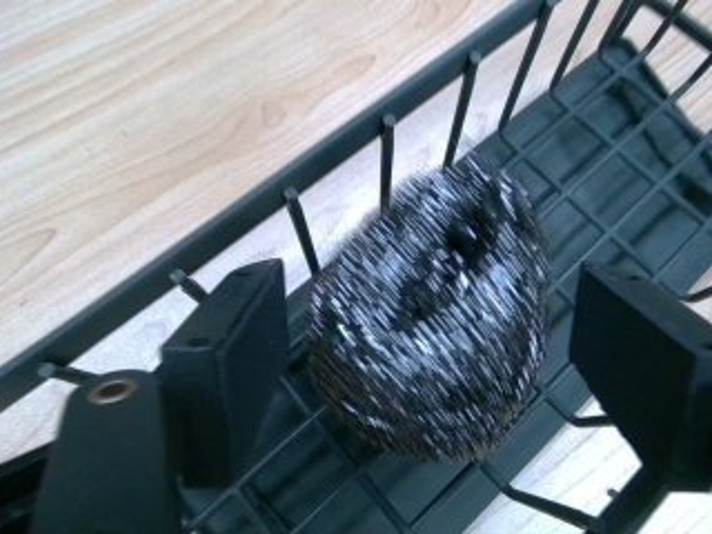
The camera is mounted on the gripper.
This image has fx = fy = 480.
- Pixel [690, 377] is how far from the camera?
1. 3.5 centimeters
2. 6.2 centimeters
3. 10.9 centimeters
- 2. 6.2 centimeters
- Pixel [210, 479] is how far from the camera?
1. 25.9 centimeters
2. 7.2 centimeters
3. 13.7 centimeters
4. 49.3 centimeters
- 2. 7.2 centimeters
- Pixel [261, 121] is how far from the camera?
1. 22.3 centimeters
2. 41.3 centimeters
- 1. 22.3 centimeters
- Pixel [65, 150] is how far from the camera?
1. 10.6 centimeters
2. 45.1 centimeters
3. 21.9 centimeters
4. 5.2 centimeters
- 3. 21.9 centimeters
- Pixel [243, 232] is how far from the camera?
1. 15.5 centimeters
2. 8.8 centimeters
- 2. 8.8 centimeters
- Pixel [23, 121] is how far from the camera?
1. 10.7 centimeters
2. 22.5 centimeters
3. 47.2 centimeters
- 2. 22.5 centimeters
